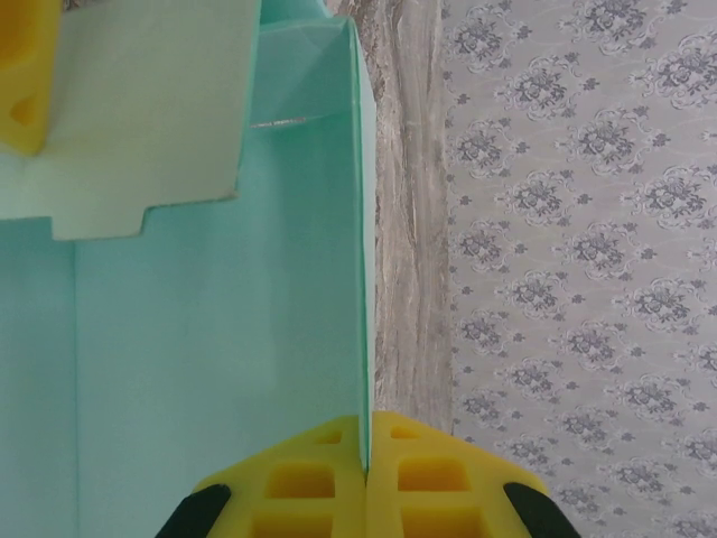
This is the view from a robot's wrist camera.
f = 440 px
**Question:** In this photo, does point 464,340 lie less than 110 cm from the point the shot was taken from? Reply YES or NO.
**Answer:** YES.

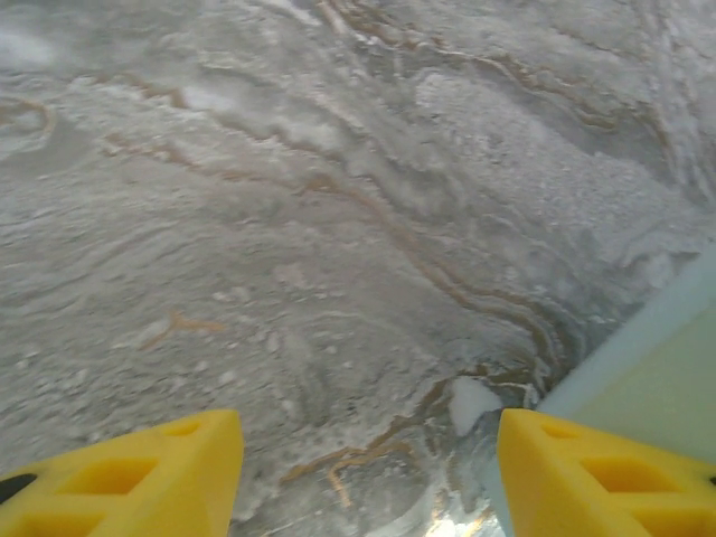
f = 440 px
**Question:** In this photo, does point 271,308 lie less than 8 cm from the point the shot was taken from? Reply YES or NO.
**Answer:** NO.

